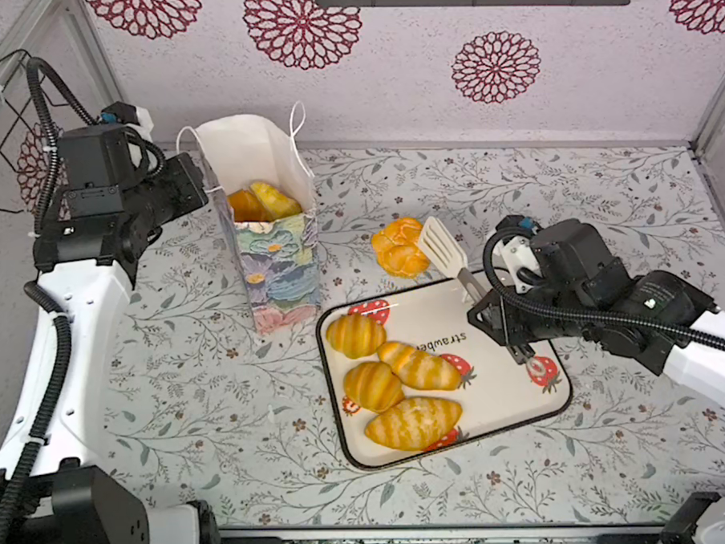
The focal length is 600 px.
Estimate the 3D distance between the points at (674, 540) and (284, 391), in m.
0.55
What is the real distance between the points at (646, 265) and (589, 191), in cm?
18.5
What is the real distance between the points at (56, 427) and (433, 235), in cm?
50.5
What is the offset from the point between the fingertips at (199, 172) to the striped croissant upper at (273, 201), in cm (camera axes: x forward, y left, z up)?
15.9, -6.7, -3.9
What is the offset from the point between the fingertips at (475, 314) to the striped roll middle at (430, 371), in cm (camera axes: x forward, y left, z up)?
12.9, 5.1, -10.8
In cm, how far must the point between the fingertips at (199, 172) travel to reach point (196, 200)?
10.9
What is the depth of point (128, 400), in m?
0.90
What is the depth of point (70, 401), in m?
0.44
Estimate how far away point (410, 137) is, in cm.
127.4
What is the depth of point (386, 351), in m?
0.93
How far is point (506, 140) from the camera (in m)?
1.28
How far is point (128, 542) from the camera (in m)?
0.45
